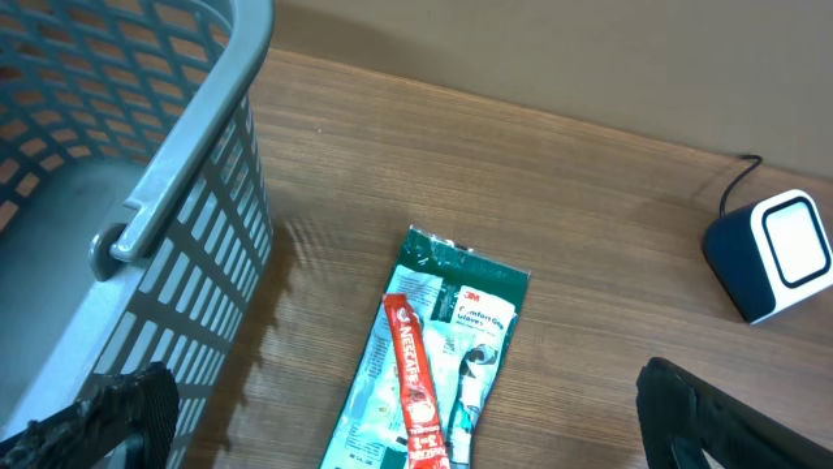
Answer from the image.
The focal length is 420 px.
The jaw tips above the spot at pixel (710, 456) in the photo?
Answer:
yes
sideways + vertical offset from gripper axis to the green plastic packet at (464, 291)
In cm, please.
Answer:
right by 4.6, down by 16.9
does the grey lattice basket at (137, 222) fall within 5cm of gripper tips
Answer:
no
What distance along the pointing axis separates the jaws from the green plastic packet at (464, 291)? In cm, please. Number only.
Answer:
29.3
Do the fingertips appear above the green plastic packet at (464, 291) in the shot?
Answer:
no
